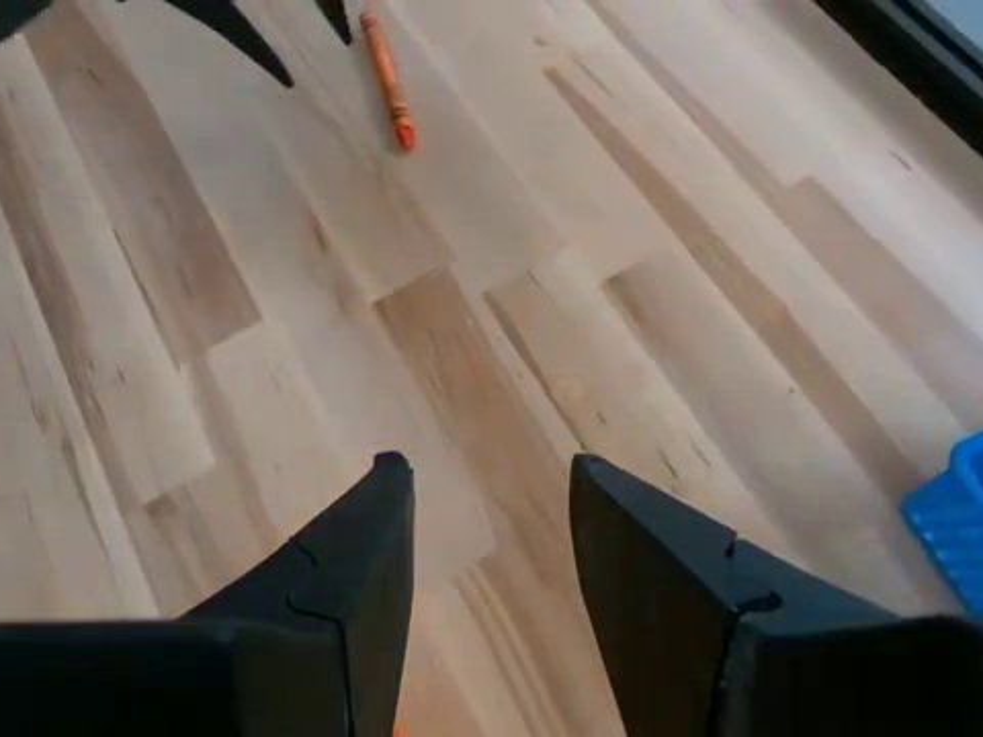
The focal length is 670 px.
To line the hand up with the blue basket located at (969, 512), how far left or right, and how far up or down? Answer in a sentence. Getting the TCP in line with the blue basket located at (969, 512) takes 15.8 cm to the right and 6.1 cm down.
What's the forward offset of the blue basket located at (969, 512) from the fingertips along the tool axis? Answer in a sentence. For the fingertips to be even with the blue basket located at (969, 512), the arm must advance 8.4 cm.
